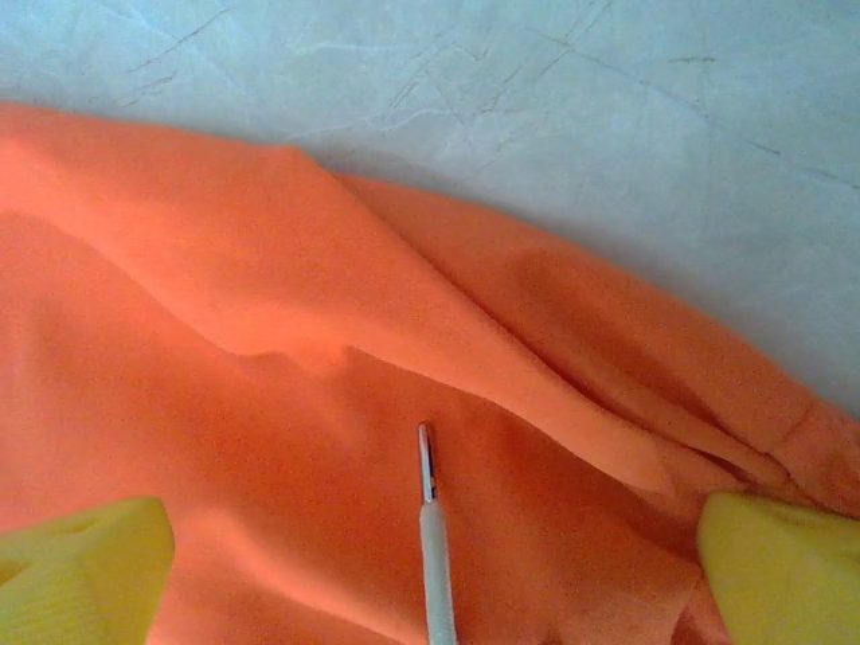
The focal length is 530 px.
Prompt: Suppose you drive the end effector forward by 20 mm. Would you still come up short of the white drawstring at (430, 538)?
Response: no

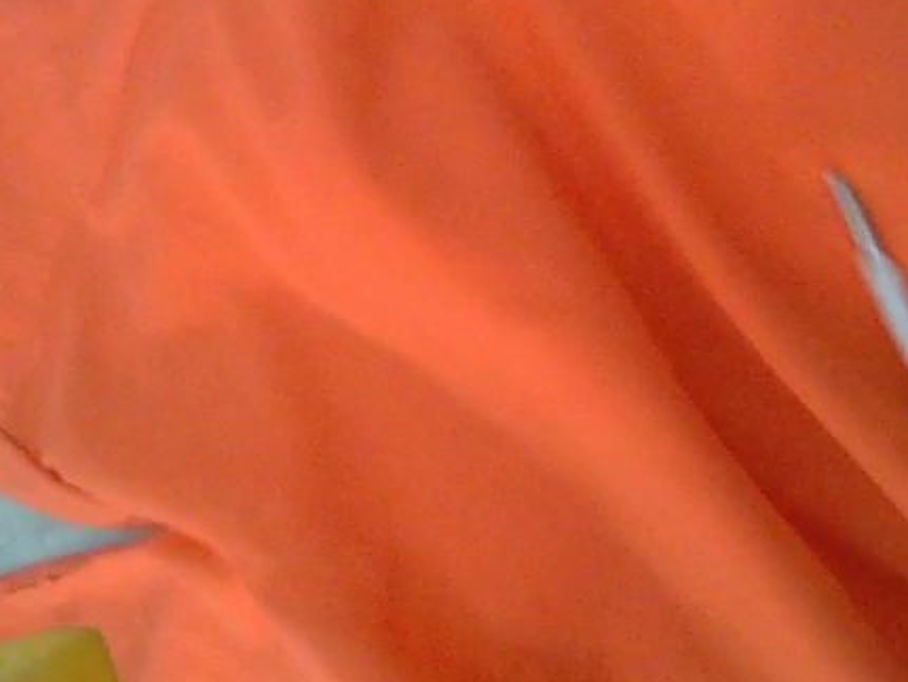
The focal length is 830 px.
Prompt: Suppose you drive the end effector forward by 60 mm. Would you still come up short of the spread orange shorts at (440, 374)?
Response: yes

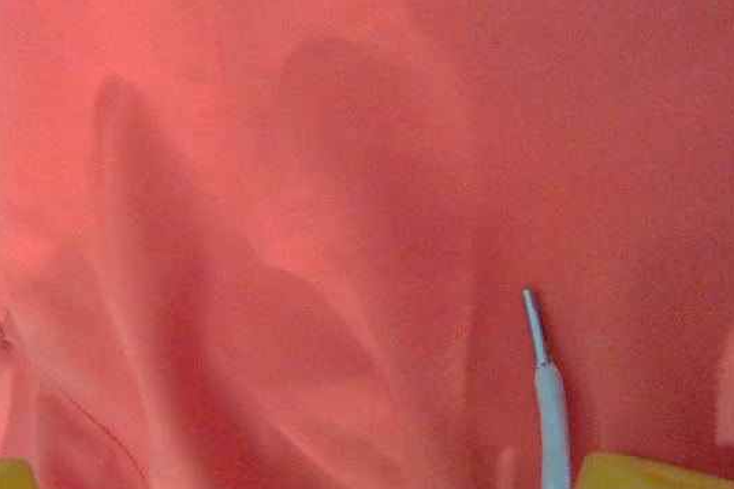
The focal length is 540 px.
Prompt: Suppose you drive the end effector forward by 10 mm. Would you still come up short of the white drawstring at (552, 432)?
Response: yes

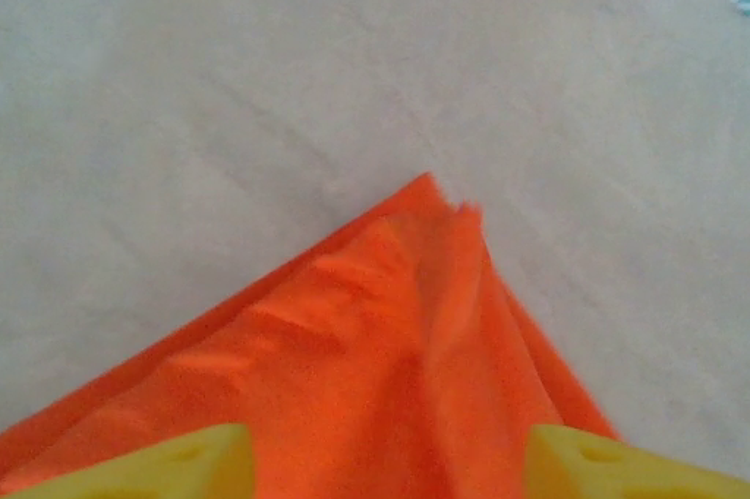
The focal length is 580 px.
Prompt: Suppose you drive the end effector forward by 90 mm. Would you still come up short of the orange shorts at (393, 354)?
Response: yes

